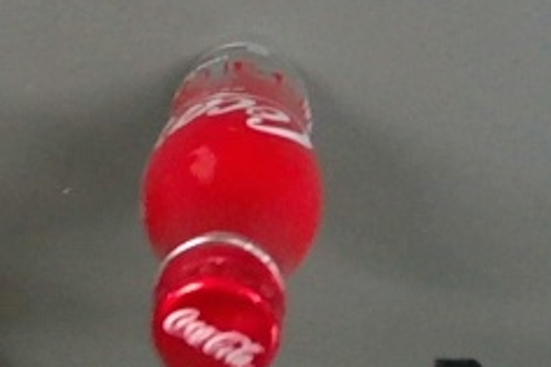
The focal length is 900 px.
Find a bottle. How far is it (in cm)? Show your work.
Position in the image: (233, 186)
Opposite edges: (142, 216), (319, 216)
Span in pixels = 319 - 142 = 177 px
Real span ≈ 4.8 cm
Distance = focal length × real span / span in pixels = 900 × 4.8 / 177 = 24.4 cm
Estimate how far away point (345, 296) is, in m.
0.38
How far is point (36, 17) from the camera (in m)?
0.36
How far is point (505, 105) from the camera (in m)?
0.36
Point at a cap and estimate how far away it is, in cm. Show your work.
Position in the image: (217, 296)
Opposite edges: (154, 311), (284, 311)
Span in pixels = 284 - 154 = 130 px
Real span ≈ 2.7 cm
Distance = focal length × real span / span in pixels = 900 × 2.7 / 130 = 18.7 cm
